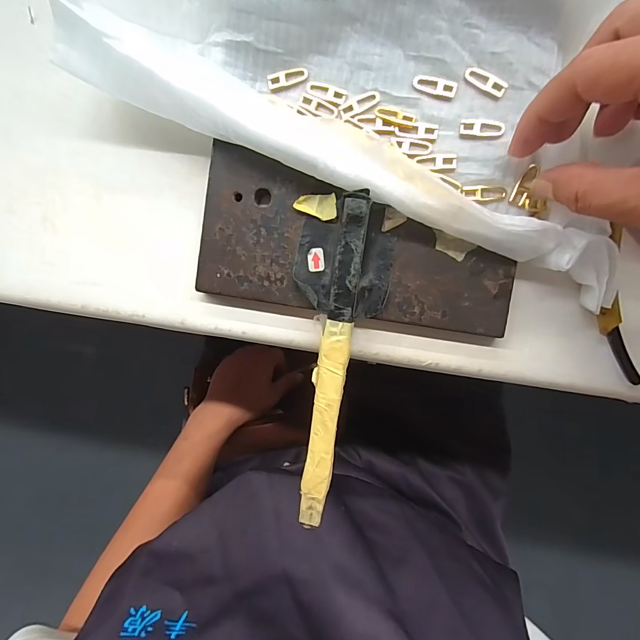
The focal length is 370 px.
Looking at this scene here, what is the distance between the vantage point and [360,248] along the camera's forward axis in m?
0.187

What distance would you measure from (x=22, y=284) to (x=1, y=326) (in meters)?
1.366

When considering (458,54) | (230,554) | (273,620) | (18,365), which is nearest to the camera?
(458,54)

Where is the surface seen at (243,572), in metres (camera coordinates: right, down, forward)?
(-0.052, 0.172, 0.253)

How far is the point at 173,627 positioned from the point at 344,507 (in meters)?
0.141

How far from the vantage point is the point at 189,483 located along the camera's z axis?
0.371 metres

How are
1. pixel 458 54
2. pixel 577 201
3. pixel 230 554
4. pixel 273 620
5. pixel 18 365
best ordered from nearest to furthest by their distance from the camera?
pixel 577 201, pixel 458 54, pixel 273 620, pixel 230 554, pixel 18 365

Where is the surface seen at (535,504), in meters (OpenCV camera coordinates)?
(0.346, 0.295, 0.596)

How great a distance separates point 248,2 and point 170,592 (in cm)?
33.5

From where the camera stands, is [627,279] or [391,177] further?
[627,279]

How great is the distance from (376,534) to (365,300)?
7.40 inches

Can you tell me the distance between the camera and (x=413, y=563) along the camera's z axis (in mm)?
258

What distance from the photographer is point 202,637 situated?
0.200 meters

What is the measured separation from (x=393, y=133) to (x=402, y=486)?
38.0 cm

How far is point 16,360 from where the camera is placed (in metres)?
1.377

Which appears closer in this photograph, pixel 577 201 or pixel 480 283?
pixel 577 201

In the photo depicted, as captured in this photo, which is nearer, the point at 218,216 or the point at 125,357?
the point at 218,216

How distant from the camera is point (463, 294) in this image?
205 millimetres

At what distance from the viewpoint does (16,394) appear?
1439 mm

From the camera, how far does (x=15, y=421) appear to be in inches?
57.86

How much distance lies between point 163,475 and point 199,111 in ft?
1.107

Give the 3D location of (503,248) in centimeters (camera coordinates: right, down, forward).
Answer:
(9.6, -3.7, 19.4)

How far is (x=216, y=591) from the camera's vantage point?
0.236m
